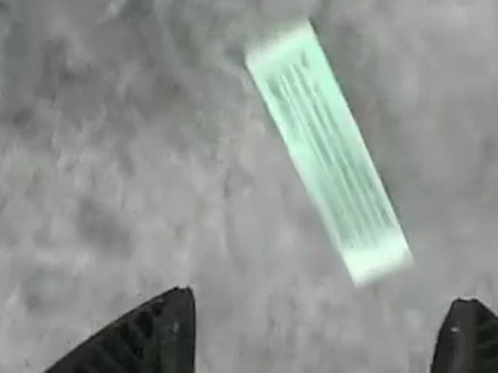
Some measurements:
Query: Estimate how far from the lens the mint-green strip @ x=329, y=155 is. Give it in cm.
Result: 16.5 cm.
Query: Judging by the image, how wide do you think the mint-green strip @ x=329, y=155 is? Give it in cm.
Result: 1.8 cm.
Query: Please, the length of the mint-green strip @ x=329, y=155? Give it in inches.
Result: 2.7 in.
